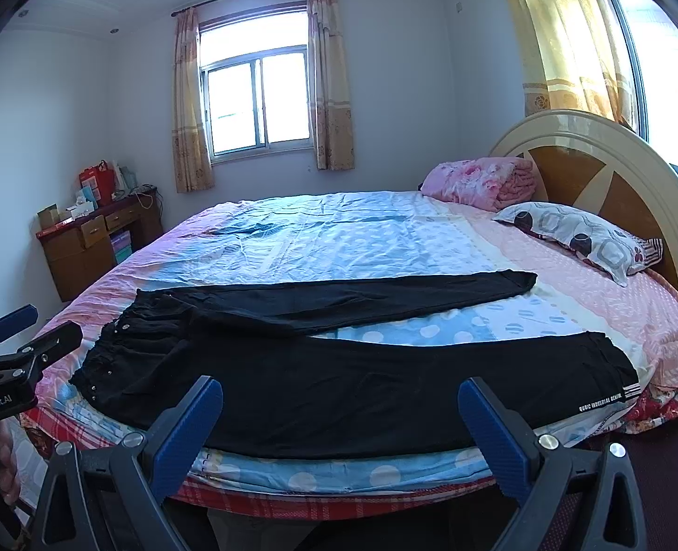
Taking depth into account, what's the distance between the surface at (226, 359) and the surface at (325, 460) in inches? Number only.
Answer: 8.3
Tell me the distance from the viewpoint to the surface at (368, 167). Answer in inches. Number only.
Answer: 92.8
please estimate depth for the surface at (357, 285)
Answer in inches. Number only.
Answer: 22.7
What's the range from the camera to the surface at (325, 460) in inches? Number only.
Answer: 10.2
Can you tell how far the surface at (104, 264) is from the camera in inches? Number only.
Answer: 62.6
